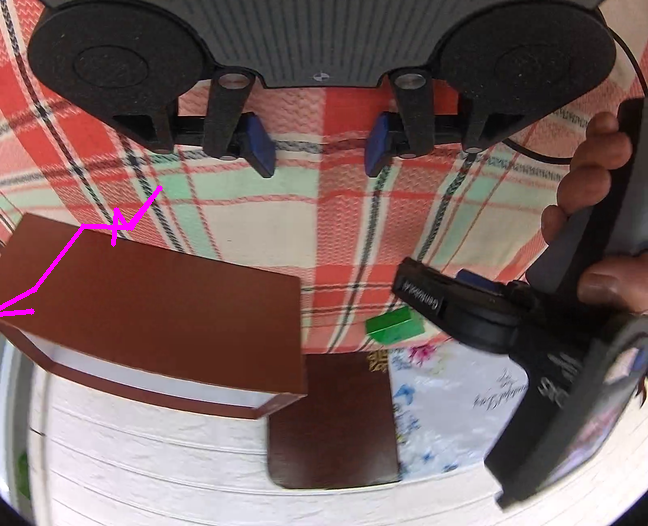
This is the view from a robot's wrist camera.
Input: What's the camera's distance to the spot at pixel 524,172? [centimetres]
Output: 17.1 centimeters.
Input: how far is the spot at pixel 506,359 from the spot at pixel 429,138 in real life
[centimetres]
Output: 57.6 centimeters.
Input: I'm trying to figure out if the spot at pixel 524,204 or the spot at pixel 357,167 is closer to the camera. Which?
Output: The spot at pixel 357,167.
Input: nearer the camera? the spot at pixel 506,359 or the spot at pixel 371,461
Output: The spot at pixel 371,461.
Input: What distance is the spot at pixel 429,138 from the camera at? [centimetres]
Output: 8.3 centimeters.
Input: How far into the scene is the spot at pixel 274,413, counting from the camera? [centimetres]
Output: 41.2 centimeters.
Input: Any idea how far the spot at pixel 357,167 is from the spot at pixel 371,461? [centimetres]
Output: 44.3 centimeters.
